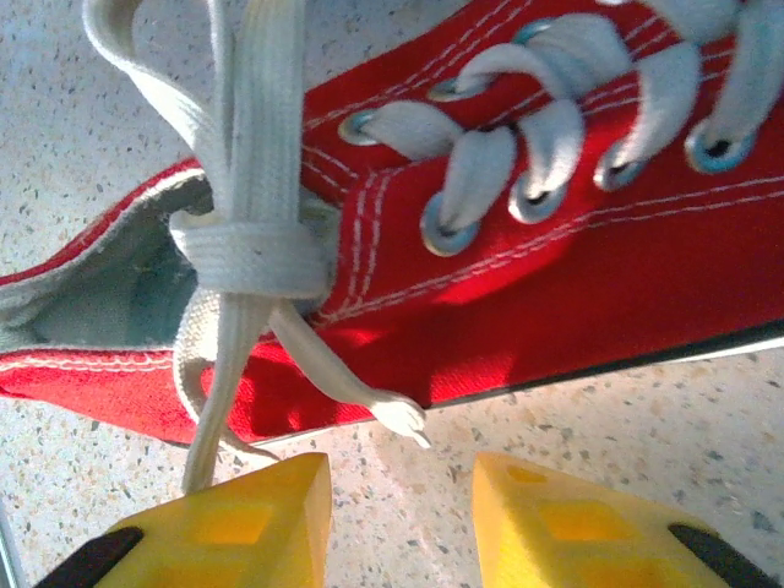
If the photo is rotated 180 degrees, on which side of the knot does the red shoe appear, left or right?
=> left
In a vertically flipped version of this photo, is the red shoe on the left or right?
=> right
